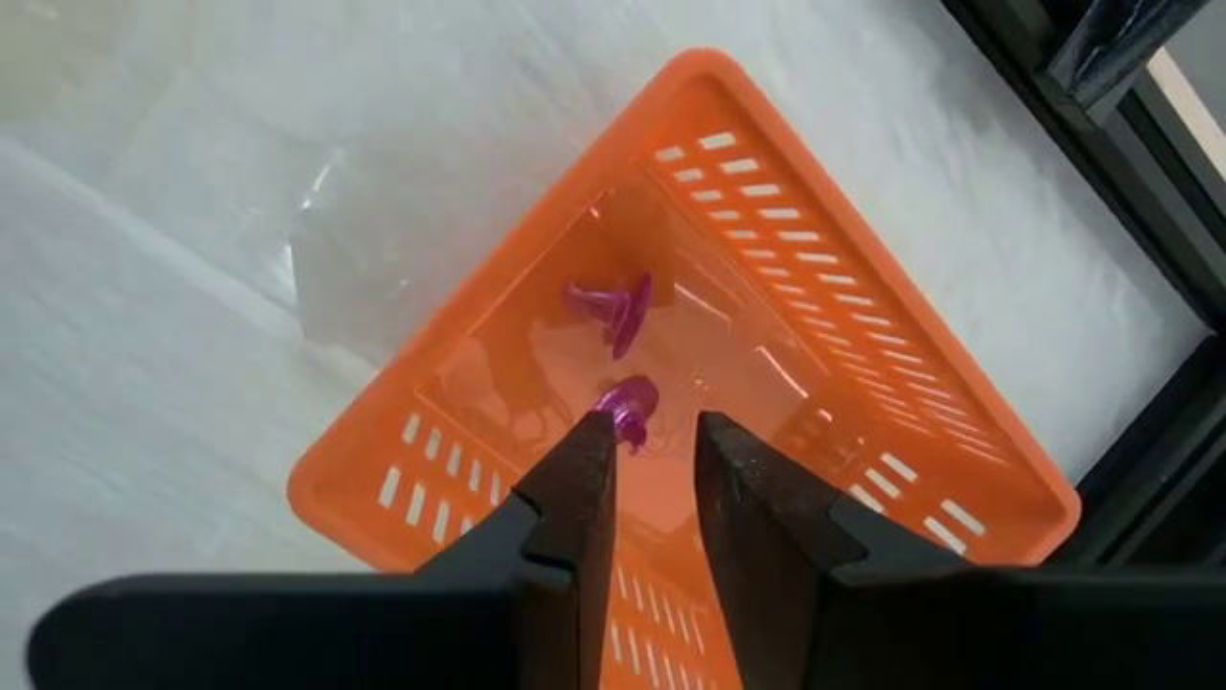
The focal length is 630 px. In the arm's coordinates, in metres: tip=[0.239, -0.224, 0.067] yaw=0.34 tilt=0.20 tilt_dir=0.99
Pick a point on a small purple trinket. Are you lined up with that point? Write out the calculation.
Small purple trinket: pixel (633, 399)
Where the gripper would land: (606, 351)
Error right in the image ≈ 0.009 m
Error up in the image ≈ -0.015 m
Image right, in the arm's axes = (cos(yaw), sin(yaw)) = (cos(0.34), sin(0.34)) = (0.943, 0.333)
Image up, in the arm's axes = (-sin(yaw), cos(yaw)) = (-0.333, 0.943)
Move = error right * image right + error up * image up = 0.009 * (0.943, 0.333) + (-0.015) * (-0.333, 0.943) = (0.013, -0.011) m
New position = tip + move = (0.239, -0.224) + (0.013, -0.011) = (0.252, -0.235) m
Distance to move = sqrt(0.013^2 + (-0.011)^2) = 0.017 m
Lined up (within 0.02 m)? 0.017 < 0.02, so yes
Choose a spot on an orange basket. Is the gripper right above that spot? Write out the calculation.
Orange basket: pixel (797, 342)
Where the gripper would land: (606, 351)
Error right in the image ≈ 0.059 m
Error up in the image ≈ 0.000 m
Image right, in the arm's axes = (cos(yaw), sin(yaw)) = (cos(0.34), sin(0.34)) = (0.943, 0.333)
Image up, in the arm's axes = (-sin(yaw), cos(yaw)) = (-0.333, 0.943)
Move = error right * image right + error up * image up = 0.059 * (0.943, 0.333) + 0.000 * (-0.333, 0.943) = (0.056, 0.020) m
New position = tip + move = (0.239, -0.224) + (0.056, 0.020) = (0.295, -0.204) m
Distance to move = sqrt(0.056^2 + 0.020^2) = 0.059 m
Lined up (within 0.02 m)? 0.059 >= 0.02, so no
